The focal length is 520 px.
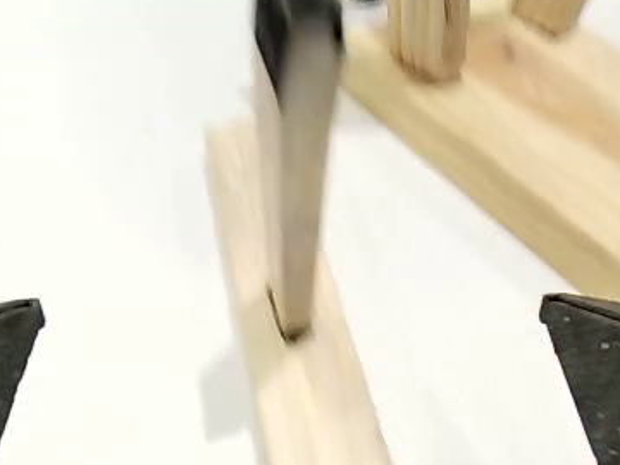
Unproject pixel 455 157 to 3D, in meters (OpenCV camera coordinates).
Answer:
(0.070, -0.035, 0.253)

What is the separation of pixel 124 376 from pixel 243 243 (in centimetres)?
6.8

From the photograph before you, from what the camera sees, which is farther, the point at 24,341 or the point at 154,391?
the point at 154,391

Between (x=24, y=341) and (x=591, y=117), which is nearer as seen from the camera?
(x=24, y=341)

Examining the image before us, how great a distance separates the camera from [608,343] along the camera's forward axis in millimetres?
77

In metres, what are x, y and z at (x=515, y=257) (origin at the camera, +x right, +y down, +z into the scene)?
(0.092, 0.011, 0.229)

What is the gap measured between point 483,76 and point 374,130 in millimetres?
61

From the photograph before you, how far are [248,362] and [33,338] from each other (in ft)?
0.30

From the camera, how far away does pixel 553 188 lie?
0.747ft

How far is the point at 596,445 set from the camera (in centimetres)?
7.9

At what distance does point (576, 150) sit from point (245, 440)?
0.20 meters

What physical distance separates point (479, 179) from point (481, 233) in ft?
0.08

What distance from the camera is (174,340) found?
0.19 metres

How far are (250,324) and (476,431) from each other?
3.47 inches

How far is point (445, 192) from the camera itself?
0.835ft

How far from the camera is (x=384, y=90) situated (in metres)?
0.28

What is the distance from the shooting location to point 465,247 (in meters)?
0.23

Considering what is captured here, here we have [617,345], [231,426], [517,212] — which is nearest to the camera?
[617,345]

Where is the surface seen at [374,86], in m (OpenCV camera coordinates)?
(0.034, -0.075, 0.282)

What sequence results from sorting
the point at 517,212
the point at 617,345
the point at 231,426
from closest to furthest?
the point at 617,345 < the point at 231,426 < the point at 517,212

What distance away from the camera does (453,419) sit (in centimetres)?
17.2

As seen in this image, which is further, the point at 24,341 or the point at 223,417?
the point at 223,417

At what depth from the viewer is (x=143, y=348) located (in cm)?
18.7
